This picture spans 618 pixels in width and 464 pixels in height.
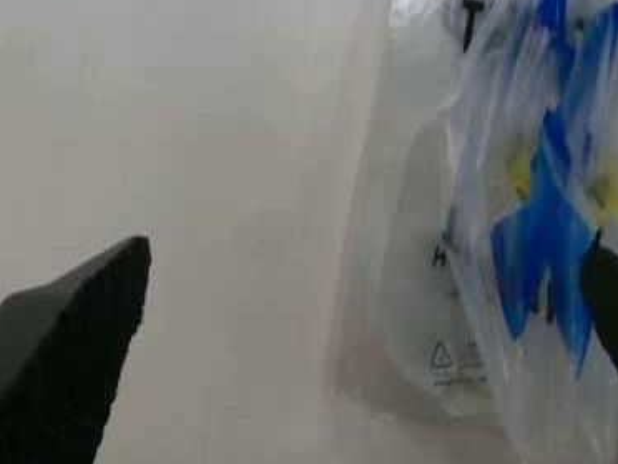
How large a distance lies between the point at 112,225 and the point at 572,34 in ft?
1.382

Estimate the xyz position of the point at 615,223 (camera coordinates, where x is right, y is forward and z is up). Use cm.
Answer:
(25.5, 44.6, 0.5)

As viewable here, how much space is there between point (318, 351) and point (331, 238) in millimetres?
102

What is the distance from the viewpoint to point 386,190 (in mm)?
489

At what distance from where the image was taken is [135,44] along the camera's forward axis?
0.470 metres

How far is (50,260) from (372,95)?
1.082 feet

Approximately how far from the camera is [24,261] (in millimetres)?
525

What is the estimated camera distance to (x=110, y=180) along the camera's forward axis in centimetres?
50.5

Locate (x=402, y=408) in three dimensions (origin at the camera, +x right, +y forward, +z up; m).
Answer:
(0.102, 0.584, -0.144)

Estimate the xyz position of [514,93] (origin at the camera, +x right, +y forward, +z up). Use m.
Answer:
(0.173, 0.456, 0.087)

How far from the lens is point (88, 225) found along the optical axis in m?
0.517

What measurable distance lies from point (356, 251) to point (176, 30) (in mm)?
218

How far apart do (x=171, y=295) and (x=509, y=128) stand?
33.8 centimetres

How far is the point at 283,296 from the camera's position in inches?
21.62

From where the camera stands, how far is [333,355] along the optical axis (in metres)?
0.566

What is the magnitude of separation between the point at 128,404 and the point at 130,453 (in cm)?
5.3

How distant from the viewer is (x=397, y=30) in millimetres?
451

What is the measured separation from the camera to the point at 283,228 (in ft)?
1.725
